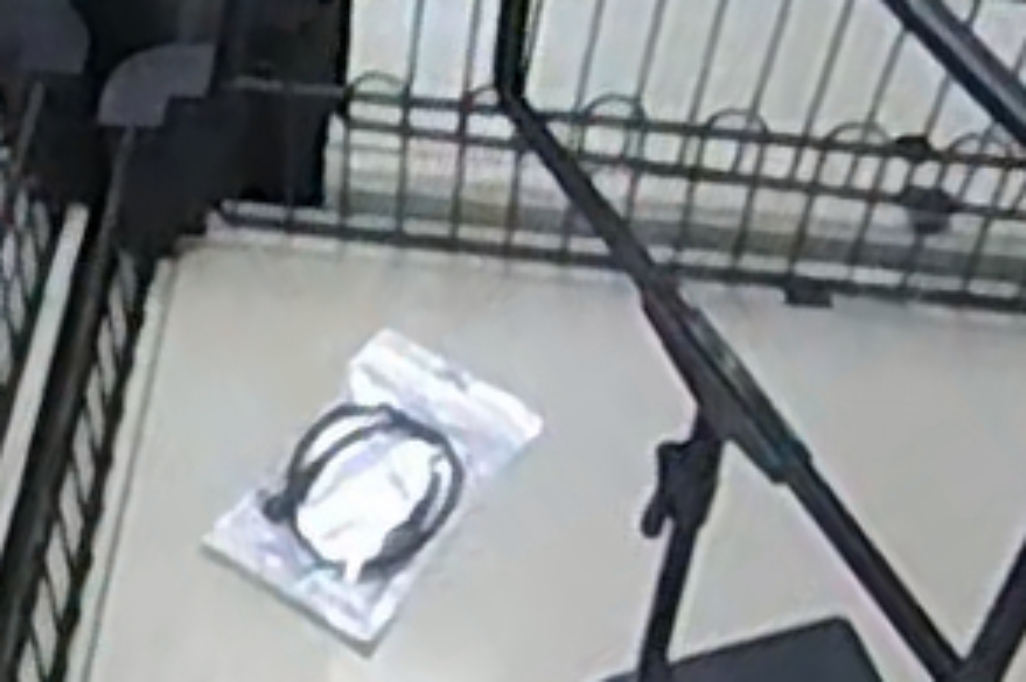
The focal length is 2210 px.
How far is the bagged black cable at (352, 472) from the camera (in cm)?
118.1
